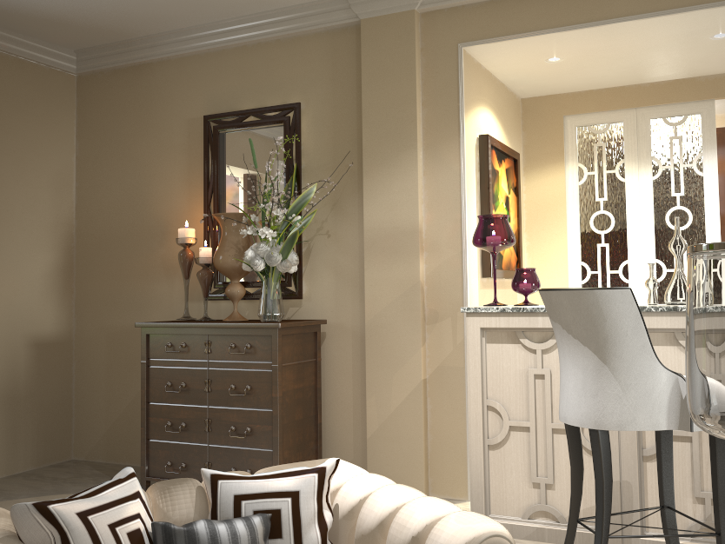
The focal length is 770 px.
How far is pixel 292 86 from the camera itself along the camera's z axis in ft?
12.9

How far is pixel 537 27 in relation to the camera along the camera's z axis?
11.1 ft

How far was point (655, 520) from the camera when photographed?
2737mm

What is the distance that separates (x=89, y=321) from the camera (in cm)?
450

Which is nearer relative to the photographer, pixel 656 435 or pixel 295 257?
pixel 656 435

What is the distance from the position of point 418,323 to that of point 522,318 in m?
0.70

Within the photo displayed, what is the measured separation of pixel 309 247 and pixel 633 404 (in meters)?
2.03

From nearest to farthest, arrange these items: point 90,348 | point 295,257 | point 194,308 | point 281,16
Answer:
point 295,257
point 281,16
point 194,308
point 90,348

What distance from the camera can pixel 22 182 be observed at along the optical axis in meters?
4.24

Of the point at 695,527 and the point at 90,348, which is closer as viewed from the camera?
the point at 695,527

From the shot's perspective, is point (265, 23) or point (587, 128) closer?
point (265, 23)

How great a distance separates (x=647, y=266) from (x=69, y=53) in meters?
3.52

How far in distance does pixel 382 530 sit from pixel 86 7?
3297 mm

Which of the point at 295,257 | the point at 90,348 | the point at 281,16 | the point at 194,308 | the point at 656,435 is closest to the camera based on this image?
the point at 656,435

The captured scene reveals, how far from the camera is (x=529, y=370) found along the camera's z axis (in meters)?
2.93

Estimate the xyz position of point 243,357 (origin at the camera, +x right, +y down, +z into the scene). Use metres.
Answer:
(-0.53, 0.38, 3.49)

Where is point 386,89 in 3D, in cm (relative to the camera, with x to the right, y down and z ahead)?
(11, -87, 362)

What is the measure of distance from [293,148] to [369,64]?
58cm

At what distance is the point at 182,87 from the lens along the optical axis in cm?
424

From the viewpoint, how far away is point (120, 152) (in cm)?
443

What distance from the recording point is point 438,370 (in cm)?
354

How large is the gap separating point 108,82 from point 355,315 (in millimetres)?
2093

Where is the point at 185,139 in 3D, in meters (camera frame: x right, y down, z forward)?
(-0.97, -0.73, 4.22)
